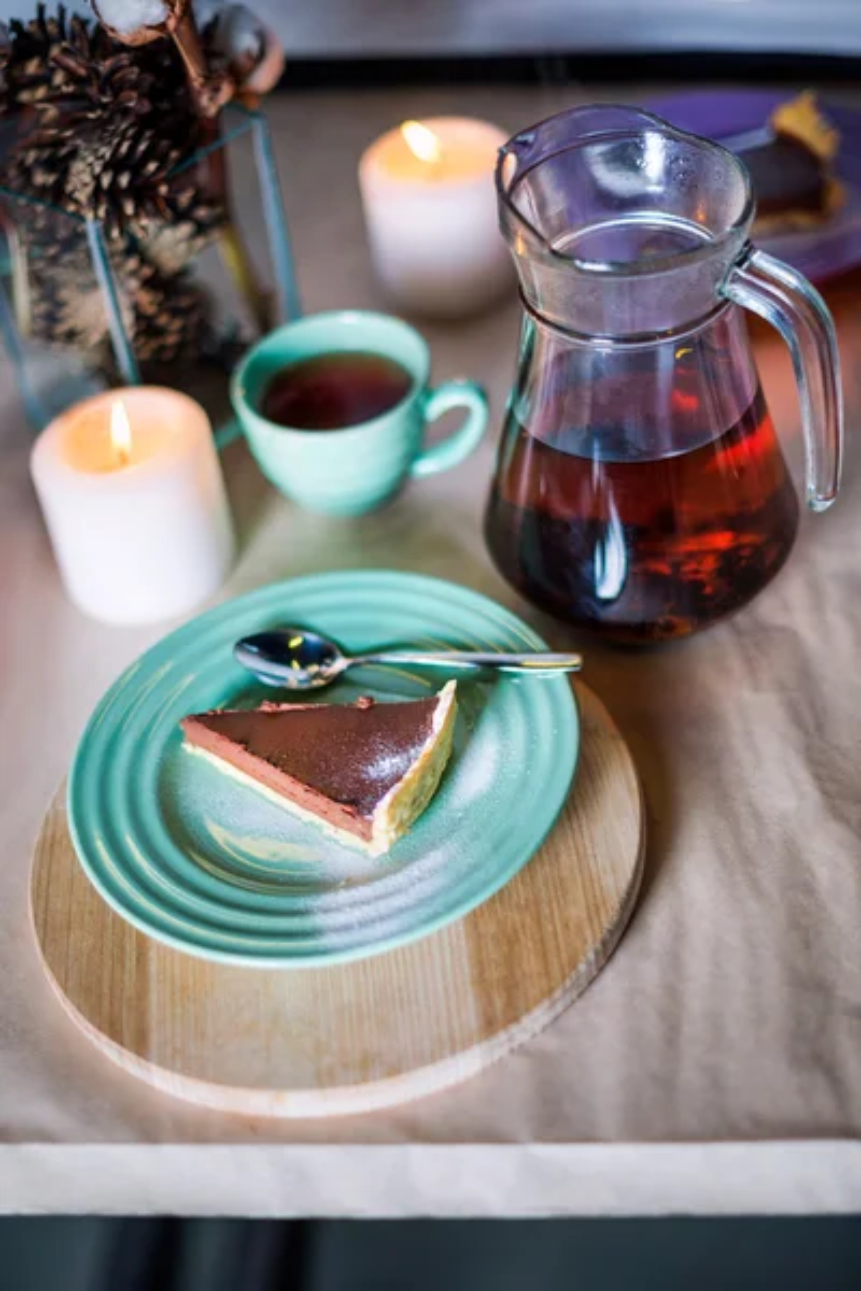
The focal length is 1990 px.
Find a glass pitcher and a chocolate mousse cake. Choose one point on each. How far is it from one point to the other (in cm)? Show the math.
Glass pitcher: pixel (646, 381), depth ≈ 76.9 cm
Chocolate mousse cake: pixel (336, 760), depth ≈ 77.5 cm
Offset in the image plane ≈ 19.0 cm
Depth offset = 77.5 - 76.9 = 0.6 cm
Distance = √(offset in the image plane² + depth offset²) = √(19.0² + 0.6²) = 19.0 cm
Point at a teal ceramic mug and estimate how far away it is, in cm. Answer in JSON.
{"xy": [362, 444], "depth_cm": 88.2}
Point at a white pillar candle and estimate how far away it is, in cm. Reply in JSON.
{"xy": [134, 504], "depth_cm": 85.3}
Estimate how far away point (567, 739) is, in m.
0.78
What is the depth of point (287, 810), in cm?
78.4
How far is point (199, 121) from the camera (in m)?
0.90
